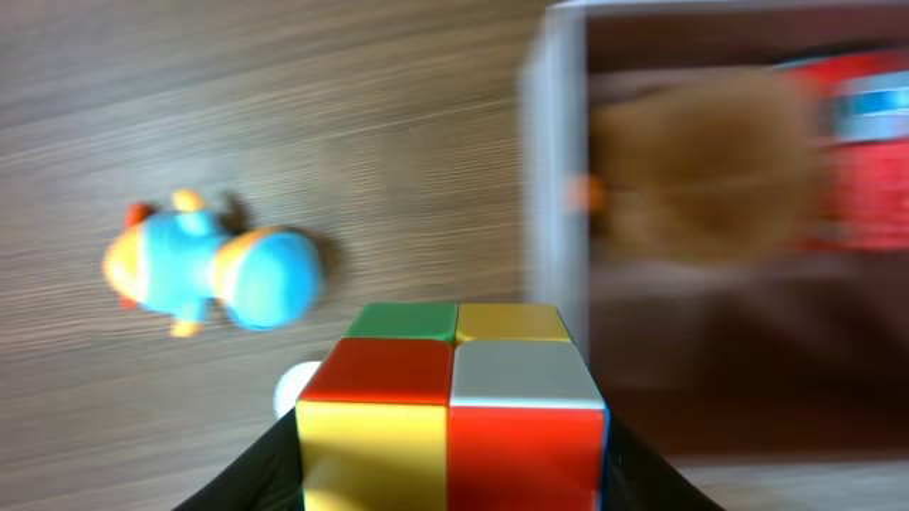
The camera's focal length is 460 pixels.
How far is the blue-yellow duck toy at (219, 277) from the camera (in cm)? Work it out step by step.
True span: about 9.7 cm
Edges: (118, 237), (304, 312)
Apparent span = sqrt((304 - 118)^2 + (312 - 237)^2) = 201 px
Depth = focal length * true span / apparent span = 460 * 9.7 / 201 = 22.2 cm
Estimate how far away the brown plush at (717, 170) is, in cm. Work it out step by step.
True span: about 9.0 cm
Edges: (606, 190), (817, 153)
Apparent span = sqrt((817 - 606)^2 + (190 - 153)^2) = 214 px
Depth = focal length * true span / apparent span = 460 * 9.0 / 214 = 19.3 cm
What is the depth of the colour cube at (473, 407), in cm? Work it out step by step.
True span: about 4.9 cm
Edges: (296, 407), (605, 407)
Apparent span = 605 - 296 = 309 px
Depth = focal length * true span / apparent span = 460 * 4.9 / 309 = 7.3 cm
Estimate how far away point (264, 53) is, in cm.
26.1
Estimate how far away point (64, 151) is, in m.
0.267
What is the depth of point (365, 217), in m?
0.270
